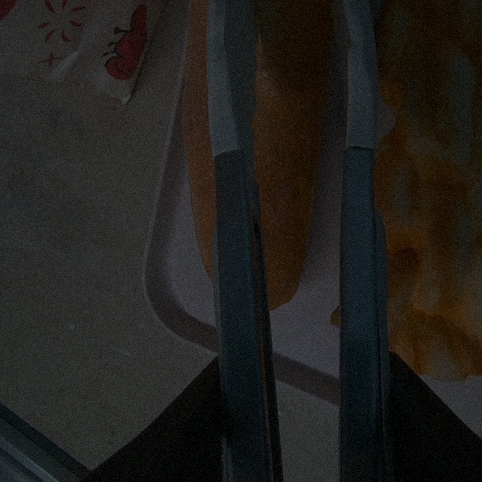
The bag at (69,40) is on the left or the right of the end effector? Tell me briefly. Should be left.
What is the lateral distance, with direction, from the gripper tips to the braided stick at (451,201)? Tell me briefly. 5.7 cm right, more or less.
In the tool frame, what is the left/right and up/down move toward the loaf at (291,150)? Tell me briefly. 0.6 cm left and 3.3 cm up, then it's aligned.
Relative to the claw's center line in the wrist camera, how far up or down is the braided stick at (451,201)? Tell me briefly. A correction of 1.5 cm up.
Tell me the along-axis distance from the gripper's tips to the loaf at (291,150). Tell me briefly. Close to 7.9 cm.
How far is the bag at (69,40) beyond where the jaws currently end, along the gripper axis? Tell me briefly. Close to 10.4 cm.
